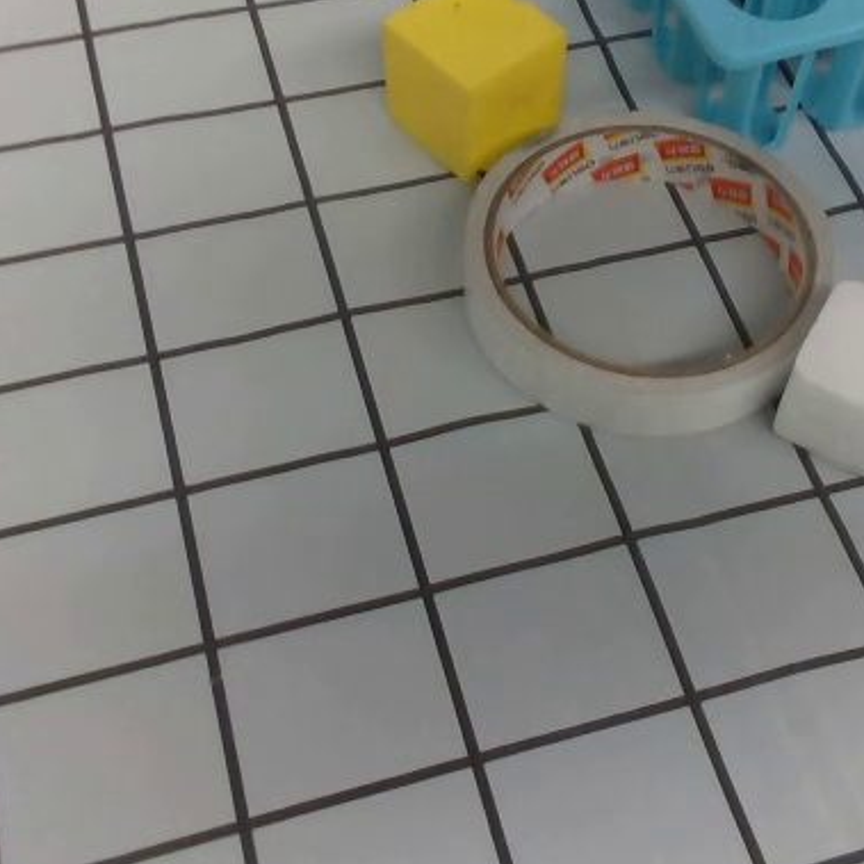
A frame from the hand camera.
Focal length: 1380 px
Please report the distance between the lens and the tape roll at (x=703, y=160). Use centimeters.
Roughly 38.7 cm from the viewpoint.

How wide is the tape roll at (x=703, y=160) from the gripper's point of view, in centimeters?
9.3 cm

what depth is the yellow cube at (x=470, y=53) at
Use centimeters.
Close to 37.1 cm.

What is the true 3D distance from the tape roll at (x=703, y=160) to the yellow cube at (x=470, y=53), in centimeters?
It comes to 7.1 cm.

